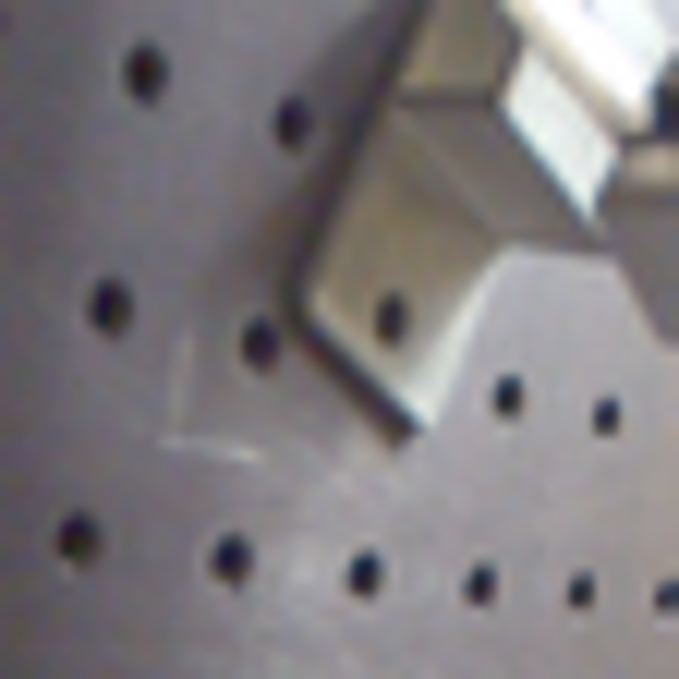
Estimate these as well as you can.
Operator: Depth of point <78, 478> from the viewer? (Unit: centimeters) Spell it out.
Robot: Seventeen centimetres.
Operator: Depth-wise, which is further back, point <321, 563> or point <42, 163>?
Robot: Point <321, 563>.
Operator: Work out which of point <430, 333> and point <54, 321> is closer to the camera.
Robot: Point <54, 321>.
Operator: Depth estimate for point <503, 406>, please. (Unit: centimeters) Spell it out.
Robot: Twenty-two centimetres.
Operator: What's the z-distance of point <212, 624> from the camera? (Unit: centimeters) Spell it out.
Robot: Nineteen centimetres.
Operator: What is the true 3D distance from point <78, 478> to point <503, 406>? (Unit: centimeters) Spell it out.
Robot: Eight centimetres.
